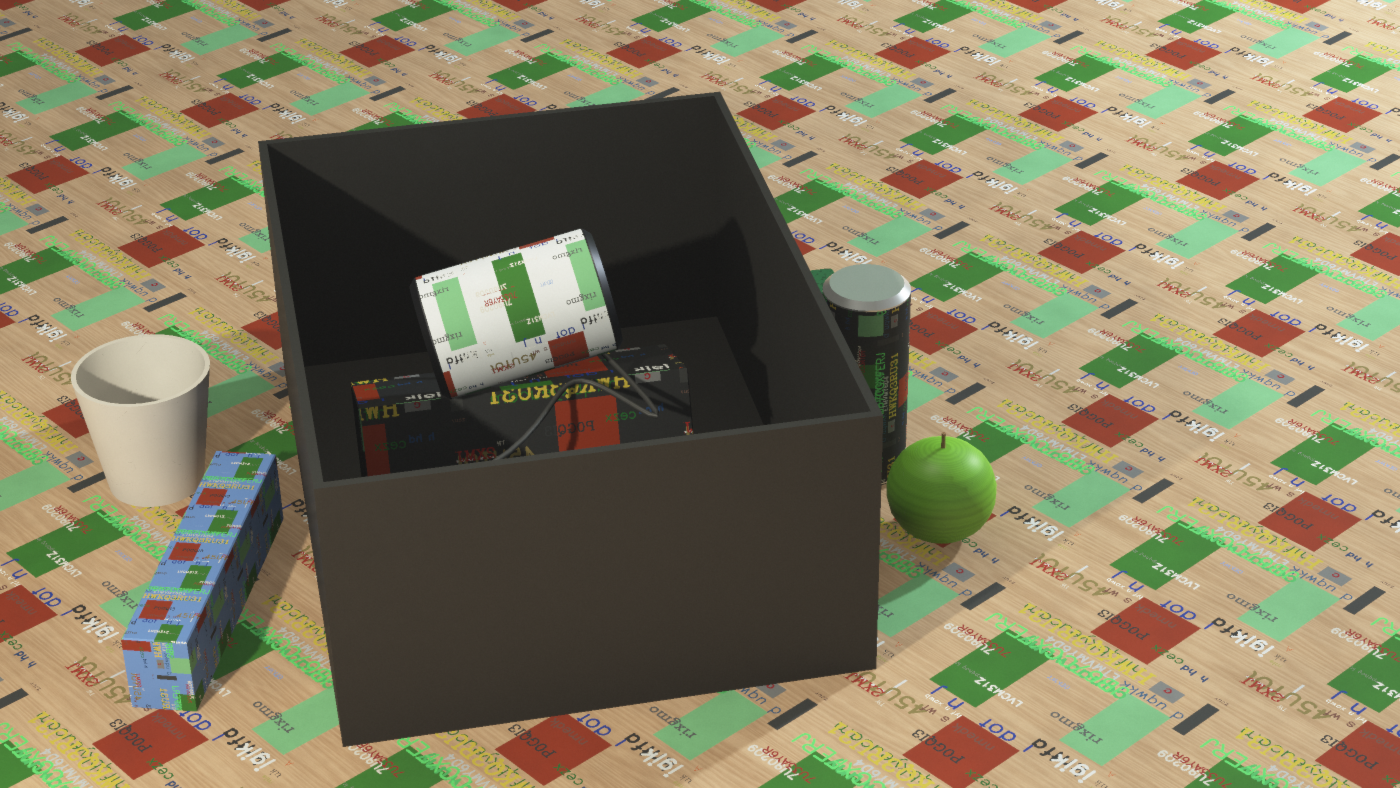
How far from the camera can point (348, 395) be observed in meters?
1.74

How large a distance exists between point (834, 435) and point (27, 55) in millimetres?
1055

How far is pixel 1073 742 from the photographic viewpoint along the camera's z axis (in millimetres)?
1437

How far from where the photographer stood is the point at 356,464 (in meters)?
1.67

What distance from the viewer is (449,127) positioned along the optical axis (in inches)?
66.92

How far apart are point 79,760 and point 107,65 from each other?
88.8 cm

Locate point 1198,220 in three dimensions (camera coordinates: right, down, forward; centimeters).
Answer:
(36.2, -12.6, 192.8)

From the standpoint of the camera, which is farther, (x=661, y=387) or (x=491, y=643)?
(x=661, y=387)

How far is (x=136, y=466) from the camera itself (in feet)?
5.30

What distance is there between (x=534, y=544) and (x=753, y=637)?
14.4 centimetres

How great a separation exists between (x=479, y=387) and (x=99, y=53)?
0.80 m

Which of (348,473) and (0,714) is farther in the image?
(348,473)

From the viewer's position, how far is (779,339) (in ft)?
5.31

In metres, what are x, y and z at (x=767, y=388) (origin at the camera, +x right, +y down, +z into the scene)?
(0.043, -0.003, 1.674)

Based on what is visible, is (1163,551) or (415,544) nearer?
(415,544)

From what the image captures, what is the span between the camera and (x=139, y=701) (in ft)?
4.82

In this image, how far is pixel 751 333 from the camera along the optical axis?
1.70 meters
